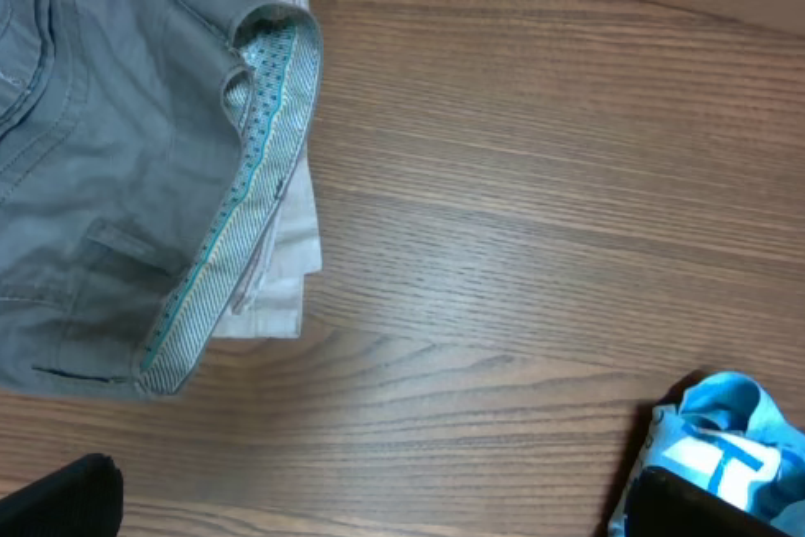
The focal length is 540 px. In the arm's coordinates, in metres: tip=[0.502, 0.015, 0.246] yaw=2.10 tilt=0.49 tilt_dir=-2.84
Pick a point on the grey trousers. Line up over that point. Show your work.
Grey trousers: pixel (78, 130)
Going straight down, the gripper lands at: (329, 355)
Error right in the image ≈ -0.130 m
Error up in the image ≈ 0.119 m
Image right, in the arm's axes = (cos(yaw), sin(yaw)) = (cos(2.10), sin(2.10)) = (-0.505, 0.863)
Image up, in the arm's axes = (-sin(yaw), cos(yaw)) = (-0.863, -0.505)
Move = error right × image right + error up × image up = -0.130 × (-0.505, 0.863) + 0.119 × (-0.863, -0.505) = (-0.037, -0.172) m
New position = tip + move = (0.502, 0.015) + (-0.037, -0.172) = (0.465, -0.157) m
Distance to move = √((-0.037)² + (-0.172)²) = 0.176 m
Lined up to begin with (within 0.02 m)? 0.176 ≥ 0.02, so no
